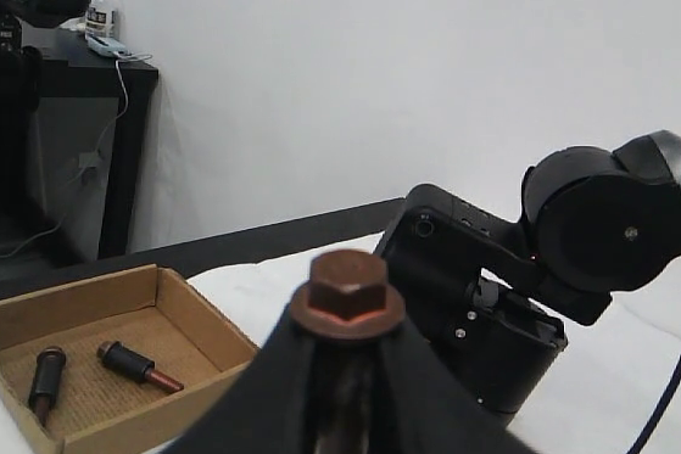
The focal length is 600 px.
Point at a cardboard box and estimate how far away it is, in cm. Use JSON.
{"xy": [14, 404], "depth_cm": 39.1}
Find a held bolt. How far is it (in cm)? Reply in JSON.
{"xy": [347, 293], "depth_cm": 9.7}
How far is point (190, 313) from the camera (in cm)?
52.6
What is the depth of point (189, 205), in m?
1.30
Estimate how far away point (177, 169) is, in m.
1.32
